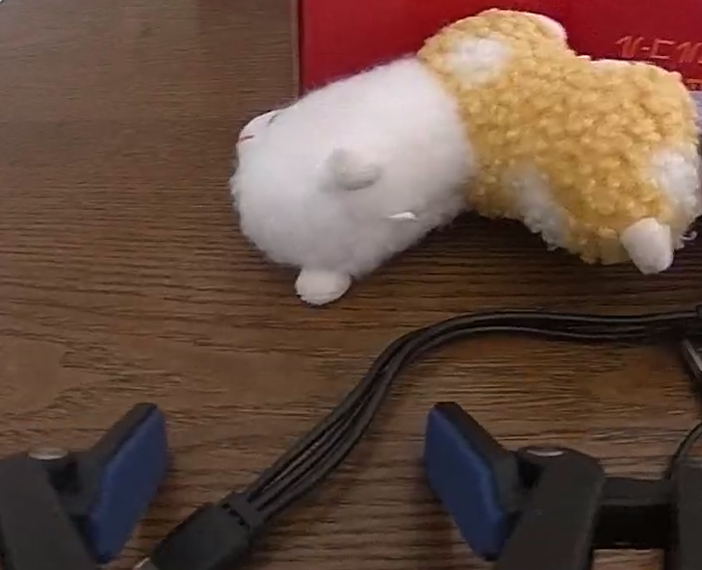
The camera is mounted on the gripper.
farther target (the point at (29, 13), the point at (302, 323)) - the point at (29, 13)
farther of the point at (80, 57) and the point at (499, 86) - the point at (80, 57)
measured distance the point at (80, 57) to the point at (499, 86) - 22.1 cm
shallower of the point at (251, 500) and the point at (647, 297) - the point at (251, 500)
